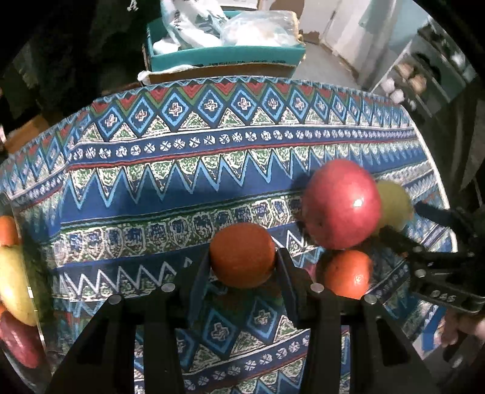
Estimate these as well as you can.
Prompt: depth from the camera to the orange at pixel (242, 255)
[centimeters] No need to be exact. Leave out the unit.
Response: 11

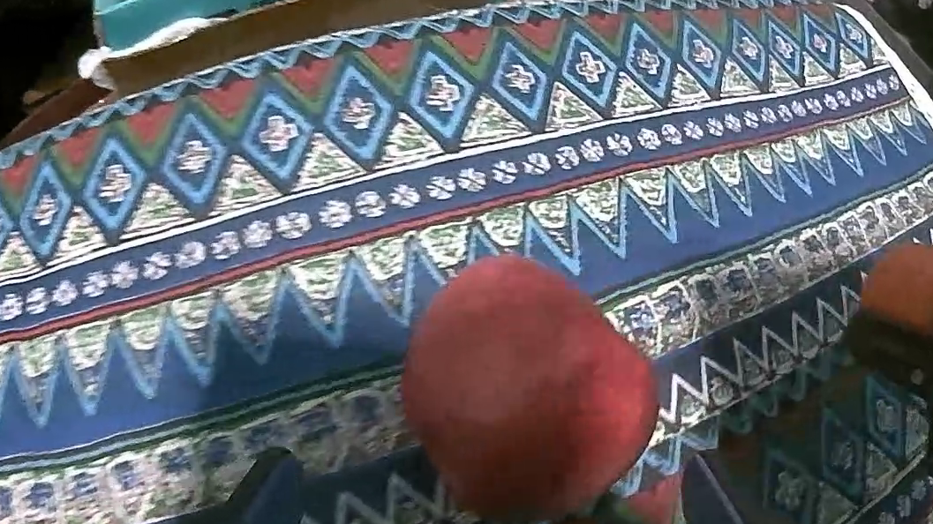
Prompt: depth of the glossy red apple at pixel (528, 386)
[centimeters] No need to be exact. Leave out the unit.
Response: 12

